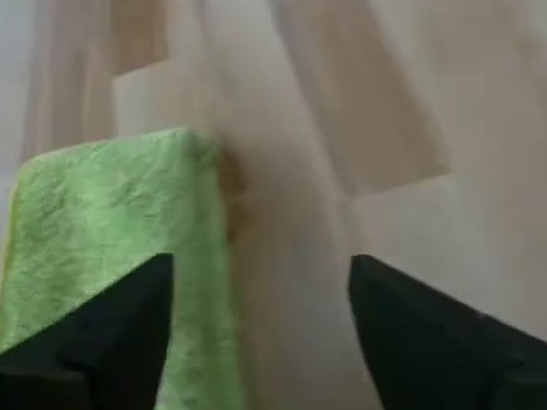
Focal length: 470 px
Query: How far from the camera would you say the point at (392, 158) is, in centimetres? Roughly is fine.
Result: 19 cm, roughly.
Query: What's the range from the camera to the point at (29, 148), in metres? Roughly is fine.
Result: The point at (29, 148) sits about 0.23 m away.
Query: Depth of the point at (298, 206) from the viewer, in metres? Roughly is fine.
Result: It's roughly 0.19 m from the lens.
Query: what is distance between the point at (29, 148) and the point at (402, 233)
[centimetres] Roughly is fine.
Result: roughly 18 cm
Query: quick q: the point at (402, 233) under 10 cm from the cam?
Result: No.
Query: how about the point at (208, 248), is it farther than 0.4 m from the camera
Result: No.
